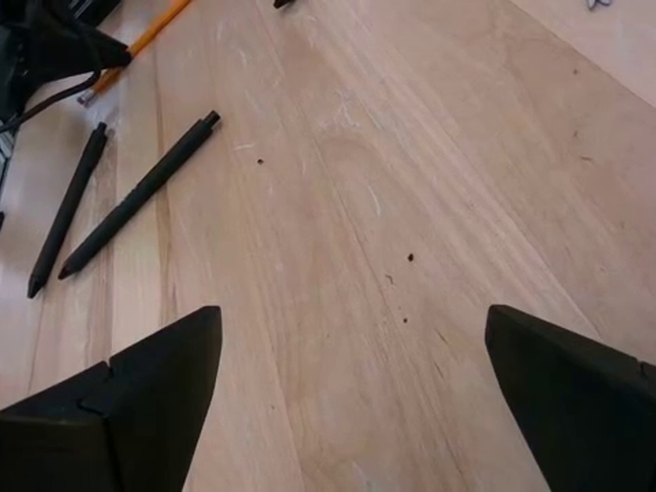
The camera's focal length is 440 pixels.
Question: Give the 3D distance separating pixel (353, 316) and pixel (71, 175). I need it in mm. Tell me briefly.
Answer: Approximately 300 millimetres.

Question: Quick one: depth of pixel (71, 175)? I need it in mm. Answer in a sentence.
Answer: I'd say 345 millimetres.

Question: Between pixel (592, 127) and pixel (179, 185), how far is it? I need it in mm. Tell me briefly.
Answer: About 200 millimetres apart.

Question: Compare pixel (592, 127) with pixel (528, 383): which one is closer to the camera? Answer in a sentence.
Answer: That's pixel (528, 383).

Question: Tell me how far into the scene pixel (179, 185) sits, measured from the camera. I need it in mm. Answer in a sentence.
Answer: Its depth is about 250 millimetres.

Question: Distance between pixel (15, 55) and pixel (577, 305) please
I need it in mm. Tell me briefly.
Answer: 355 millimetres or so.

